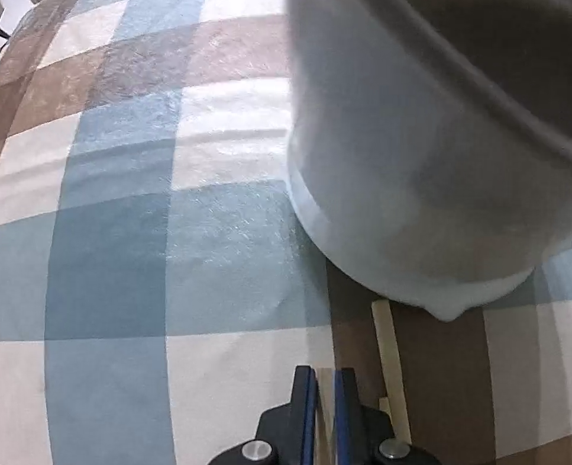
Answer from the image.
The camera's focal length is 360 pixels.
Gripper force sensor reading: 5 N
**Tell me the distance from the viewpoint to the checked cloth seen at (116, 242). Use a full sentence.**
The distance from the camera to the checked cloth seen at (116, 242) is 16.1 cm.

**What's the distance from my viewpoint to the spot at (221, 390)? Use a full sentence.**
The scene depth at the spot at (221, 390) is 13.5 cm.

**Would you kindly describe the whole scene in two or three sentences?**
A surface is covered with a checked cloth in blue, brown and off-white. A large pale container with a rounded base fills the upper right, and thin light-coloured sticks lie below it. Two dark gripper fingers reach in from the bottom of the picture.

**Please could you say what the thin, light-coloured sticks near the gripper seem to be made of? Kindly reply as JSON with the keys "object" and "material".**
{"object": "thin light-coloured sticks", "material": "wood"}

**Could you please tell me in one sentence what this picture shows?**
It shows a close view of a pale container and some thin wooden sticks on a checked cloth, with dark gripper fingers at the bottom edge.

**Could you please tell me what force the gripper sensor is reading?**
It reads 5 N.

